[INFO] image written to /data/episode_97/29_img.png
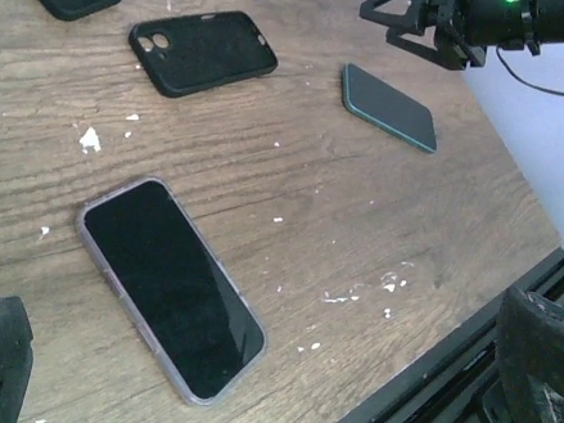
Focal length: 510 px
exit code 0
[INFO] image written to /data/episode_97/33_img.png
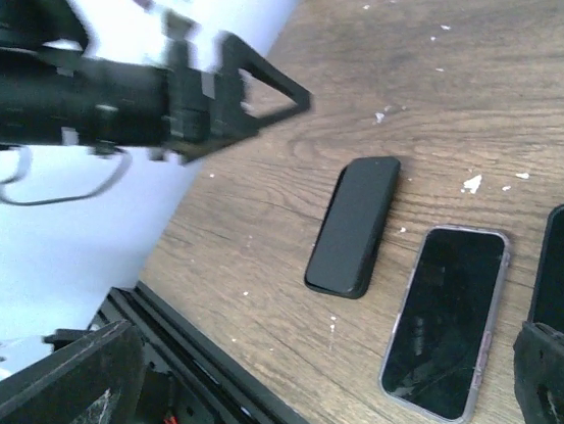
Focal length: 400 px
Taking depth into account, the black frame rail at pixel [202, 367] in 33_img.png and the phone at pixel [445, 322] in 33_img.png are 12.0 inches apart.
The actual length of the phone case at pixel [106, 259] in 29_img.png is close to 5.9 inches.
